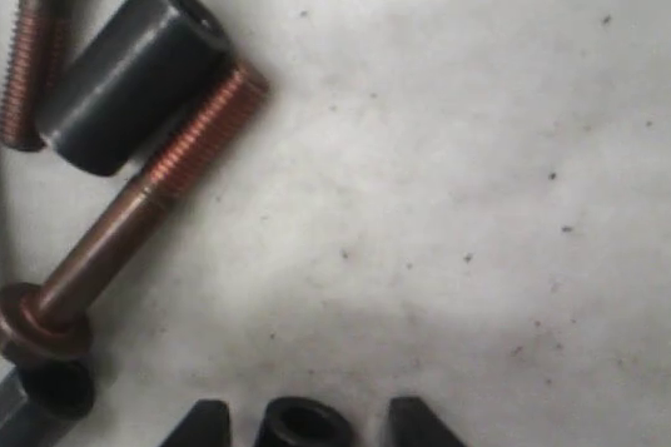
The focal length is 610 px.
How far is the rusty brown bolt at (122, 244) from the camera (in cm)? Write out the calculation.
Physical span ≈ 6.5 cm
Endpoints: (7, 357), (242, 128)
Span in the image = √((242 - 7)² + (357 - 128)²) = 328 px
Depth = focal length · physical span / span in the image = 610 · 6.5 / 328 = 12.1 cm
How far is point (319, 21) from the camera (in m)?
0.109
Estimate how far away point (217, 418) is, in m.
0.104
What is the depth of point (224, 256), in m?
0.123
